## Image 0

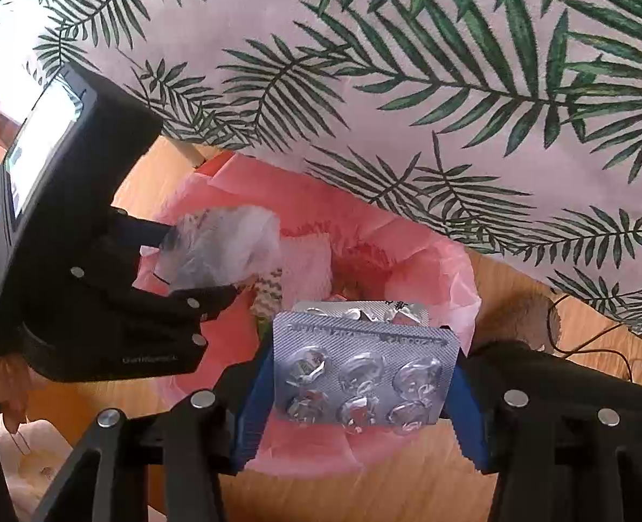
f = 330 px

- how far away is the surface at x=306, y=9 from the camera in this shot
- It's roughly 0.105 m from the lens.
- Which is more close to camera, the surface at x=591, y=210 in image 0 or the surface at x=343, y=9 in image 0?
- The closer one is the surface at x=343, y=9 in image 0.
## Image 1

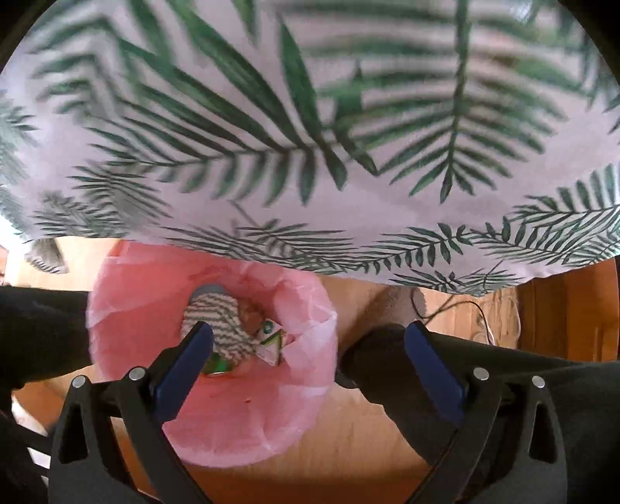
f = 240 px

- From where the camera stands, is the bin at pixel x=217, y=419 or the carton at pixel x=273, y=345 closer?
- Going with the bin.
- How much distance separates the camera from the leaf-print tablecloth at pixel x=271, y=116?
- Maybe 0.060 m.
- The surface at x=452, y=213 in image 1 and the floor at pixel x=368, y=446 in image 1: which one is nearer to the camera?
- Going with the surface at x=452, y=213 in image 1.
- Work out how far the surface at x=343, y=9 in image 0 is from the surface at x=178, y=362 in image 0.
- Looks like 0.167 m.
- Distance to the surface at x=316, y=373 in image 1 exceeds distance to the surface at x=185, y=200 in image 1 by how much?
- The surface at x=316, y=373 in image 1 sits 0.100 m further back.
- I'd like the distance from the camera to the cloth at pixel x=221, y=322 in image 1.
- That's 0.413 m.
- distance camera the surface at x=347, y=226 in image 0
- That's 0.419 m.
